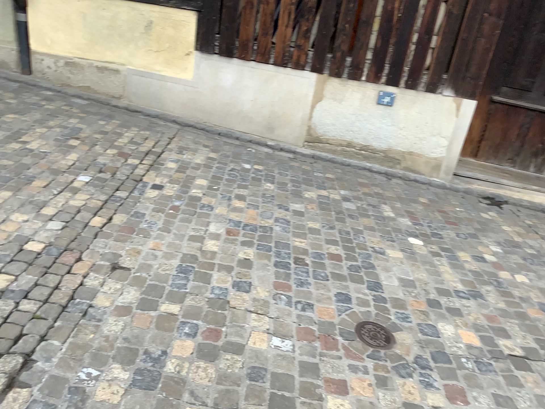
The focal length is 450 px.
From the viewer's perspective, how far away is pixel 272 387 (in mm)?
1719

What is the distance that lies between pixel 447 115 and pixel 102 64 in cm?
334

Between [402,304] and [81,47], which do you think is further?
[81,47]

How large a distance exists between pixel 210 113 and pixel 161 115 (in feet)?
1.65

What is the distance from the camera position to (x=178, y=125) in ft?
14.5

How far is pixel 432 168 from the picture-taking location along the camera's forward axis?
14.6 ft

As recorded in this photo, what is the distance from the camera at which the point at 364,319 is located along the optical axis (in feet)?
7.25

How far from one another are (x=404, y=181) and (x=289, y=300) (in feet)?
8.11

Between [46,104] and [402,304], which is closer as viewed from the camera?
[402,304]

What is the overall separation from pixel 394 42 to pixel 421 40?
24 centimetres

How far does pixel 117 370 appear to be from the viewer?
166 cm

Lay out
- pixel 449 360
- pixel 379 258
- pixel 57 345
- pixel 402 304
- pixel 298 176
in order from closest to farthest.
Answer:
pixel 57 345 < pixel 449 360 < pixel 402 304 < pixel 379 258 < pixel 298 176

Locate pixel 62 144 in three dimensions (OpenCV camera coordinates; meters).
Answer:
(-1.56, -0.45, 3.41)

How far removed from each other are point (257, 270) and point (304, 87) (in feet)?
7.73

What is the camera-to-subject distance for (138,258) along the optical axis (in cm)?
234

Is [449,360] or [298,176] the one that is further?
[298,176]

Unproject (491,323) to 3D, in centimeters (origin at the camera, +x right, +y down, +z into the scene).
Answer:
(116, 62, 234)

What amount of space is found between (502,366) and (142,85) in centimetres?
384

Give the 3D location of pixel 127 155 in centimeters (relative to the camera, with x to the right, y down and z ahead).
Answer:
(-109, -38, 351)

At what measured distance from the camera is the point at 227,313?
2.07m

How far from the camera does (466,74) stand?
4.05m

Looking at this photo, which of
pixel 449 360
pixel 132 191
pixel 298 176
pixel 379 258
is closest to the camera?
pixel 449 360

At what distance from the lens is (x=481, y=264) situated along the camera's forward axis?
296 centimetres
